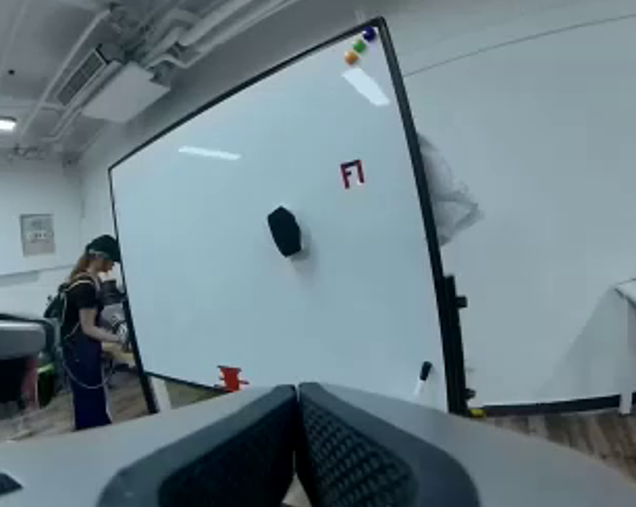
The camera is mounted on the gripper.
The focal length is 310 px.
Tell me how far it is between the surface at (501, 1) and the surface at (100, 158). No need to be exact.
15 ft.
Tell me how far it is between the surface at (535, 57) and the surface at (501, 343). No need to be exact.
5 ft.
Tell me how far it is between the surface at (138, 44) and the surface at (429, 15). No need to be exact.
8 ft.
